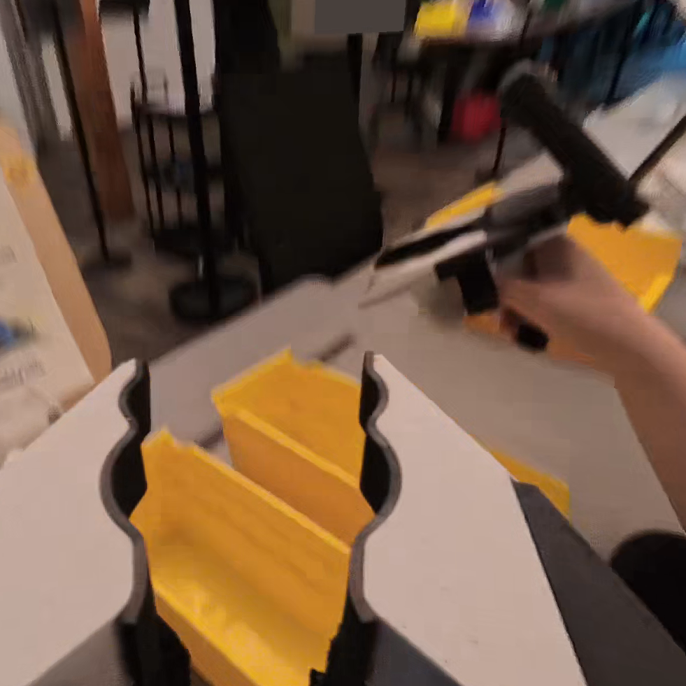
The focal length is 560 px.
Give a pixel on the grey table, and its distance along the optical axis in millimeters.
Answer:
(496, 394), 708 millimeters

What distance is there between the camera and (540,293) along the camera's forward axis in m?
0.426

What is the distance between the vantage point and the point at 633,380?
0.425 metres

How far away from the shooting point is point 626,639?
7.0 centimetres

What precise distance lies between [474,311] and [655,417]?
0.142 m

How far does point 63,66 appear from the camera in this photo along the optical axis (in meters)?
2.240

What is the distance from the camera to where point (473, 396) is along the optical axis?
697 millimetres

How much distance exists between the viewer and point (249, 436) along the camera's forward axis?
0.483 metres

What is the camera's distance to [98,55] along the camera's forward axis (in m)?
2.745

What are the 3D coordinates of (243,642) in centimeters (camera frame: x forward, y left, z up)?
(39.7, 7.7, -23.0)

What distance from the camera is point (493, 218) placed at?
0.446 metres

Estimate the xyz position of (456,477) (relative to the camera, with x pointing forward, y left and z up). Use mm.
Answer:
(95, -18, -23)
